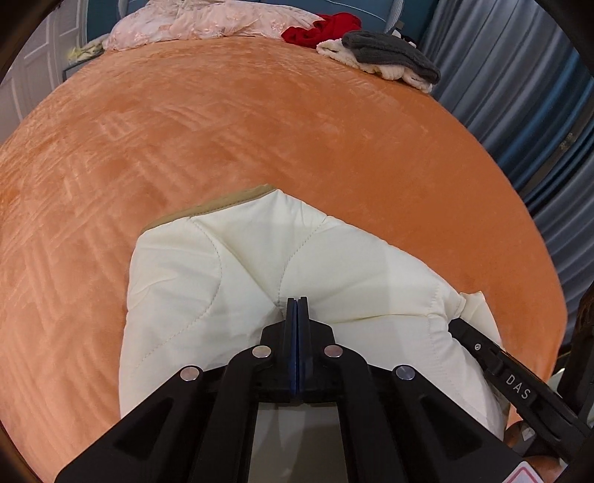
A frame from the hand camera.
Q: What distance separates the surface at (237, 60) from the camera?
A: About 17.3 inches.
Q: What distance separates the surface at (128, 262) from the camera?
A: About 6.0 inches.
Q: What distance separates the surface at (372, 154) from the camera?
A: About 12.2 inches.
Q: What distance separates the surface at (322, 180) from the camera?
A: About 9.8 inches.
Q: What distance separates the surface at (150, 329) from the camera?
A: About 3.7 inches.
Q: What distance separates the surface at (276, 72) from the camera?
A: About 16.6 inches.
